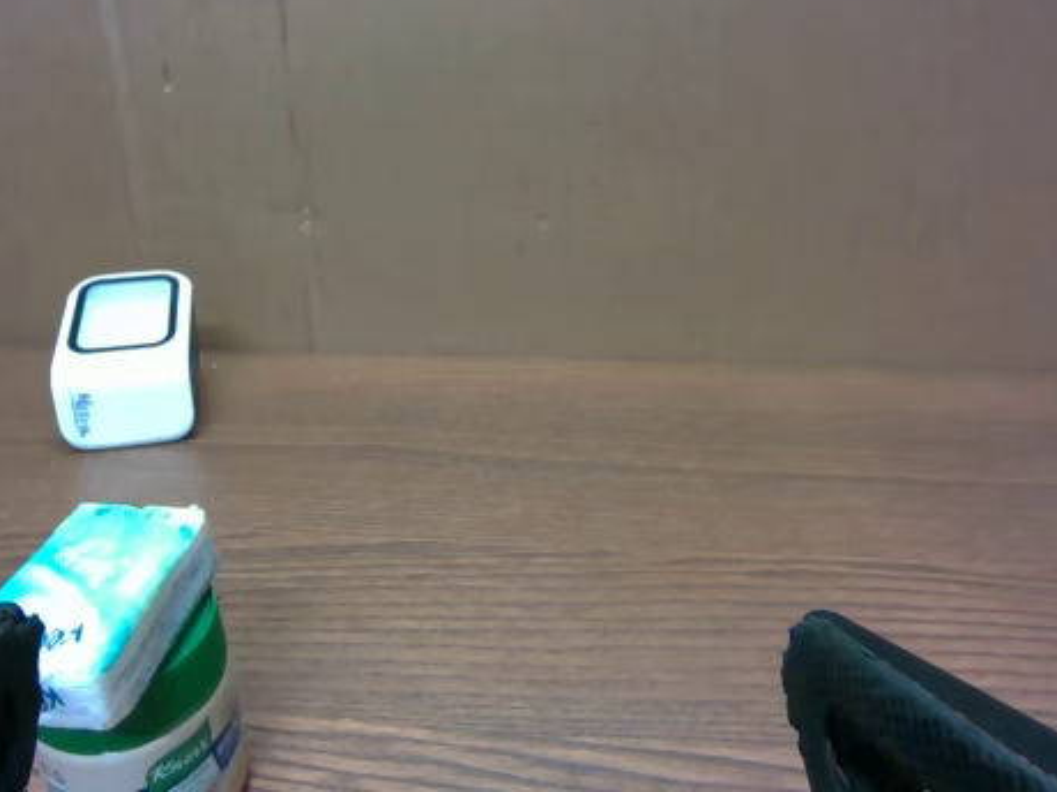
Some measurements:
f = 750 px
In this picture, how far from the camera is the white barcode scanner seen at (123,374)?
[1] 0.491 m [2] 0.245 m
1
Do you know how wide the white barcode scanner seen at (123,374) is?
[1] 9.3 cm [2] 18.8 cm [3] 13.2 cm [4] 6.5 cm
1
